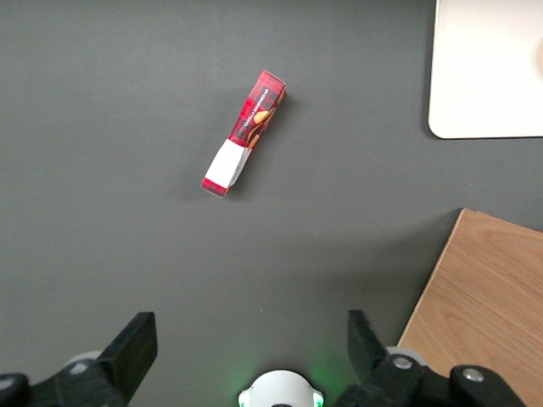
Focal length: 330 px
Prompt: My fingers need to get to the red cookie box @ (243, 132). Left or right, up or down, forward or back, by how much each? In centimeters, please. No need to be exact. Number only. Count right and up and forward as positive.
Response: -3, 11, 38

